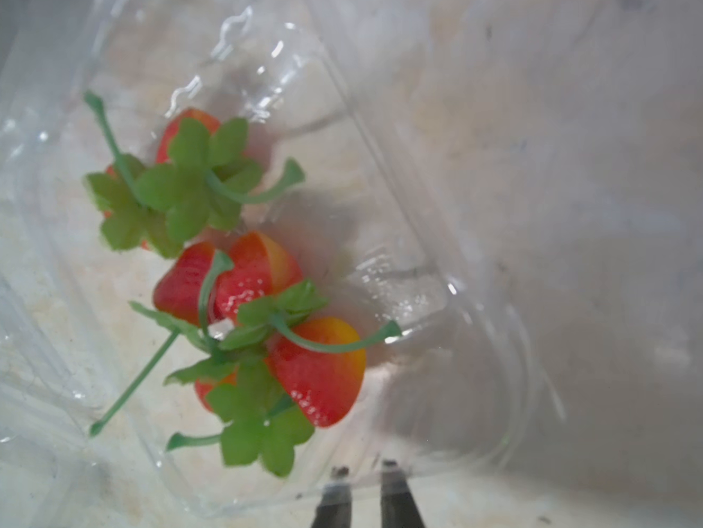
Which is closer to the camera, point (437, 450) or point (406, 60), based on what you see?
point (406, 60)

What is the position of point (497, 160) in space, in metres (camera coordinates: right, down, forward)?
(0.029, -0.019, 0.069)

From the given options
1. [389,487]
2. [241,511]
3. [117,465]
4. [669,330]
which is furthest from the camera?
[117,465]

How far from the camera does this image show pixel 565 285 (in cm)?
7.0

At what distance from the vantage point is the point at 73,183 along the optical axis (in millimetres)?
128

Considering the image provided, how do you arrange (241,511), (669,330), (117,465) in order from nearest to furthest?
(669,330)
(241,511)
(117,465)

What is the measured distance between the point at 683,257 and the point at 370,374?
0.235ft

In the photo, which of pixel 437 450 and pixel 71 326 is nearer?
pixel 437 450

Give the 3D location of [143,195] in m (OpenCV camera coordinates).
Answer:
(-0.047, -0.014, 0.082)

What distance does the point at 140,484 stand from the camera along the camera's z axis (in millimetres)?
175

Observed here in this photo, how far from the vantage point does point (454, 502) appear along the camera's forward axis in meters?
0.10

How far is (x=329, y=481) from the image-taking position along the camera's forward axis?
117 millimetres

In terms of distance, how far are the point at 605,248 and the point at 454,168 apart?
3.2 cm

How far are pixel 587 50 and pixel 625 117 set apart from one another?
1.2 cm

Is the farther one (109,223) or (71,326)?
(71,326)

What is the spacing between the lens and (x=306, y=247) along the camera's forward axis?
0.09 metres

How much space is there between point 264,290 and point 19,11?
0.12 metres

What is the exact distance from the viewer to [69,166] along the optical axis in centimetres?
12.6

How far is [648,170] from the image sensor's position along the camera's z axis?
0.193 feet

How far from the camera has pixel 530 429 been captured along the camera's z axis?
82mm

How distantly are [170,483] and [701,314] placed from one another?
0.638 feet

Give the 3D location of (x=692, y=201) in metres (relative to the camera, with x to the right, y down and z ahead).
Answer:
(0.058, -0.010, 0.057)

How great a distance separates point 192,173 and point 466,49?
0.06 m
